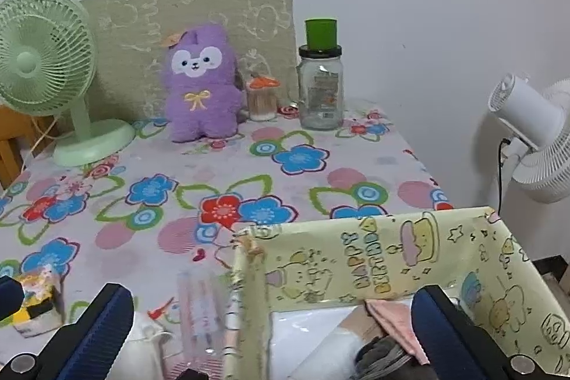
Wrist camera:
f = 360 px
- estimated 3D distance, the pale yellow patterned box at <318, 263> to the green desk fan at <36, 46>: 499 mm.
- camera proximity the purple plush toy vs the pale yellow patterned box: The pale yellow patterned box.
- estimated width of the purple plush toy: 123 mm.
